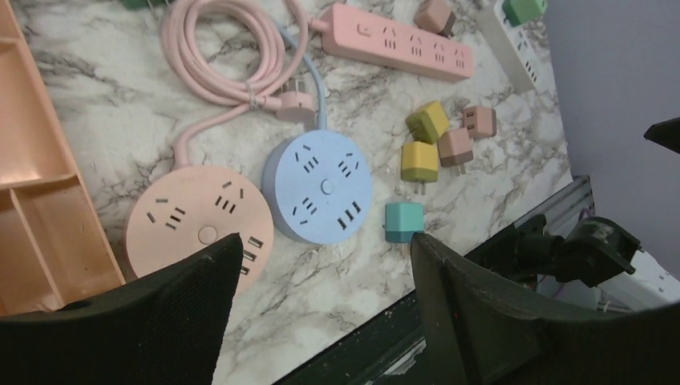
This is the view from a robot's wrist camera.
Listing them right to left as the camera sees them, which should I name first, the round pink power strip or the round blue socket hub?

the round blue socket hub

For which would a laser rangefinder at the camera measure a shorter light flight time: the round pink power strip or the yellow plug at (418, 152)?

the round pink power strip

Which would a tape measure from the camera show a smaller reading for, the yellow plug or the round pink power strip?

the round pink power strip

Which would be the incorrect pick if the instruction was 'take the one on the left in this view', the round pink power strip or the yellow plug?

the yellow plug

